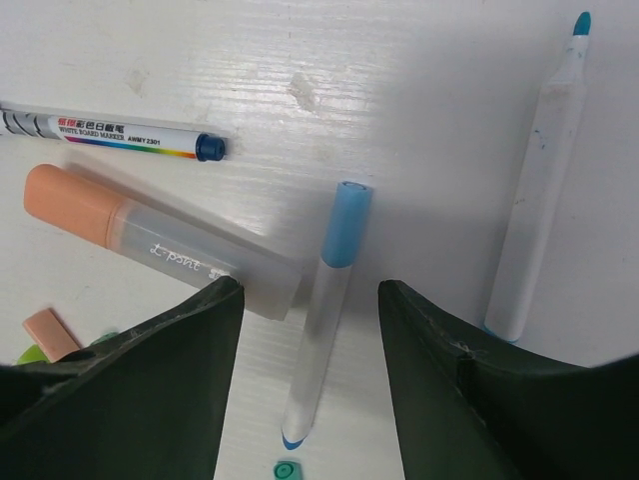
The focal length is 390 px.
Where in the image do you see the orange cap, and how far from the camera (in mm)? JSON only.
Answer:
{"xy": [70, 206], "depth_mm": 156}

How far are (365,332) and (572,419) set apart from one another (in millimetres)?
120

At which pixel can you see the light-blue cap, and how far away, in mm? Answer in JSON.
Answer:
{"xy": [343, 225], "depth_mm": 144}

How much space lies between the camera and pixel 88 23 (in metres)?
0.149

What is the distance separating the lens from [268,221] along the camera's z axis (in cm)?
15.7

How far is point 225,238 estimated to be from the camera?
16.3 centimetres

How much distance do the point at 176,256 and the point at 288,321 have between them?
5.3cm

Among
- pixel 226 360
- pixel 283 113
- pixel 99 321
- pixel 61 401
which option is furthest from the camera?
pixel 99 321

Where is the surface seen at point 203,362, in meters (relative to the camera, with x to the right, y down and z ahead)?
(-0.028, 0.031, 0.098)

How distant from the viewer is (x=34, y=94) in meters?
0.162

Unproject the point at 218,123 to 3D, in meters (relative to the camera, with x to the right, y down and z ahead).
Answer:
(-0.038, -0.043, 0.150)

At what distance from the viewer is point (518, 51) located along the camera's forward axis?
12.4 cm

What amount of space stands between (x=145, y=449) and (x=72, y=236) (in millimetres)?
142

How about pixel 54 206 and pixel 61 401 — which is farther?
pixel 54 206

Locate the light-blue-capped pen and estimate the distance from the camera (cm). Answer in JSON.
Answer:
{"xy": [318, 340], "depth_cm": 16.5}

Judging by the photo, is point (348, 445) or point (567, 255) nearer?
point (567, 255)

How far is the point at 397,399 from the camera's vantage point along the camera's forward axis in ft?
0.387

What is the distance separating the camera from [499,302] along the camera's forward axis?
0.475 feet

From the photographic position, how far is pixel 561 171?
0.419 feet

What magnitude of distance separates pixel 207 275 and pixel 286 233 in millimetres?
36
